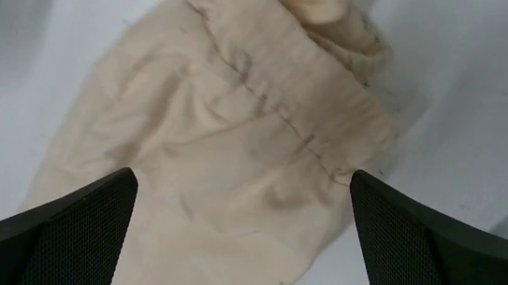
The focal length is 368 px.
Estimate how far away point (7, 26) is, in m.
0.293
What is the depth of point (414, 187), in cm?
25.2
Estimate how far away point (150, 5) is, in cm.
25.3
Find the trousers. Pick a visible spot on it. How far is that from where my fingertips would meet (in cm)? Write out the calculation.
Where the fingertips would meet: at (242, 177), depth ≈ 14.9 cm
Trousers: at (238, 112), depth ≈ 23.9 cm
Ahead = object depth − fingertip depth = 23.9 − 14.9 = 9.0 cm
Right of the fingertips ≈ -0.6 cm
Down from the fingertips ≈ -3.2 cm
Distance = √(ahead² + right² + down²) = √(9.0² + (-0.6)² + (-3.2)²) = 9.6 cm
